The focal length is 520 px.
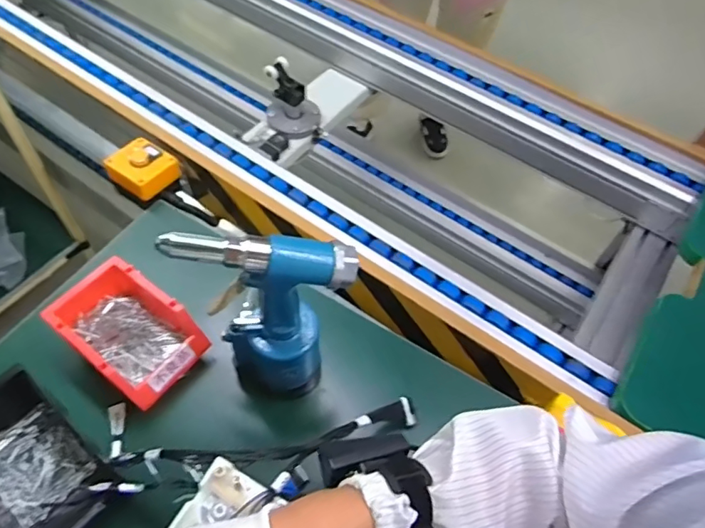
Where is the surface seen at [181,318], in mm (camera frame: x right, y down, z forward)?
(-207, 66, 635)

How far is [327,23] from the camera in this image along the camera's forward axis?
1173mm

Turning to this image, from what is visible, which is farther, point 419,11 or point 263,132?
point 419,11

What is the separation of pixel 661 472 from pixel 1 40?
121.3 cm

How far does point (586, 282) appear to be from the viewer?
48.99 inches

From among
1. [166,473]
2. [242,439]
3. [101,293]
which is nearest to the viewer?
[166,473]

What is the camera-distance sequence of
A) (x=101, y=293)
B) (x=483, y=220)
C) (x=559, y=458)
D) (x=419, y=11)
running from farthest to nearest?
1. (x=419, y=11)
2. (x=483, y=220)
3. (x=101, y=293)
4. (x=559, y=458)

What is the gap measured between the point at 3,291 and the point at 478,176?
1.718m

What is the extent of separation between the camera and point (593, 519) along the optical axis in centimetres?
34.8

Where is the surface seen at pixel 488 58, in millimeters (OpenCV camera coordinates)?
(278, -420, 1070)

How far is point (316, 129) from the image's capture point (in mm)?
1048

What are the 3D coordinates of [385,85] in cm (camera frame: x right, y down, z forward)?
(7.2, -38.7, 113.2)

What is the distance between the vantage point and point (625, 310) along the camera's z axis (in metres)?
0.903

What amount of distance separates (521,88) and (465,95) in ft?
0.349

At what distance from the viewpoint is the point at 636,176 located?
0.912m

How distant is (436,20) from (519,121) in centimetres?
107.1

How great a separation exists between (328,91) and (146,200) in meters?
0.581

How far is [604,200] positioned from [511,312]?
1.354ft

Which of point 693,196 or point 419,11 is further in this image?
point 419,11

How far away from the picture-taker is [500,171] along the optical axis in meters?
2.096

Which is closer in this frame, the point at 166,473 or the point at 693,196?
the point at 166,473

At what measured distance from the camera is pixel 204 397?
65.2 cm

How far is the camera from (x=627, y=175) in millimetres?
919
